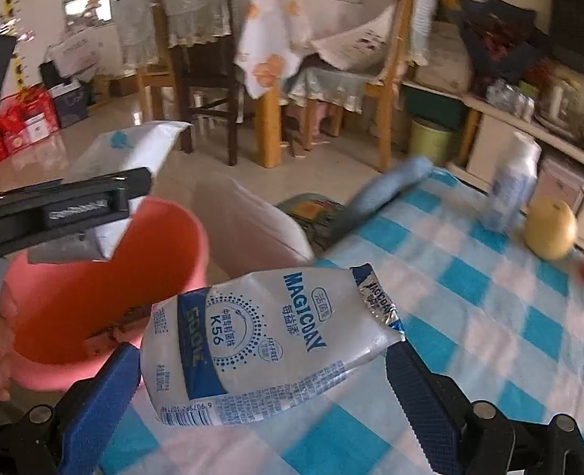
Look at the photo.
what is distance of the crumpled MAGICDAY pouch located at [269, 339] to the camera
(Unit: centimeters) Leave out the unit.

11

What is the distance between the point at [335, 275] and the checked worktop located at [493, 347], measured point to point (centimeters)? Leave out the unit.

21

What depth would a depth sensor at the camera report for the point at [335, 275] (centimeters)? Leave out the unit.

12

